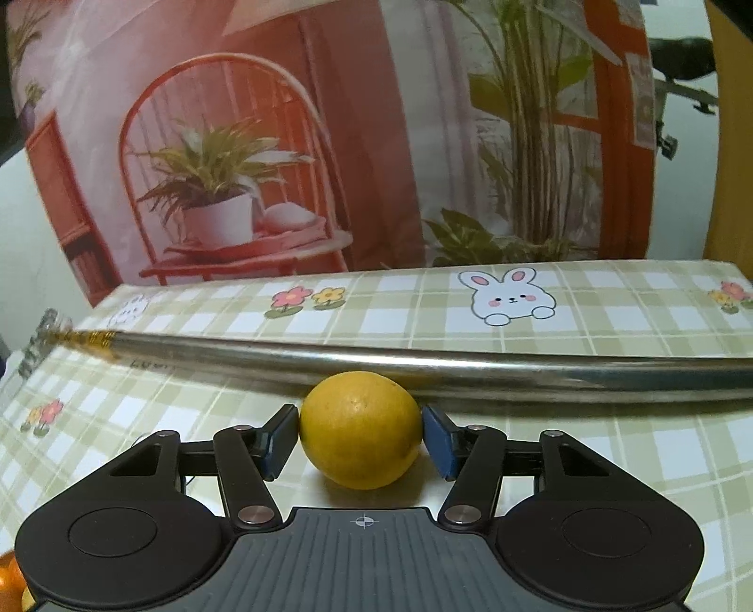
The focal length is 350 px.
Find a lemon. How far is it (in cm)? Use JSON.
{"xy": [361, 430], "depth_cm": 12.2}
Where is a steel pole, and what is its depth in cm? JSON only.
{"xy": [424, 372], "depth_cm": 19.1}
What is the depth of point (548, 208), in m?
0.449
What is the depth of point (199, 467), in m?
0.084
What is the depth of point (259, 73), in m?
0.389
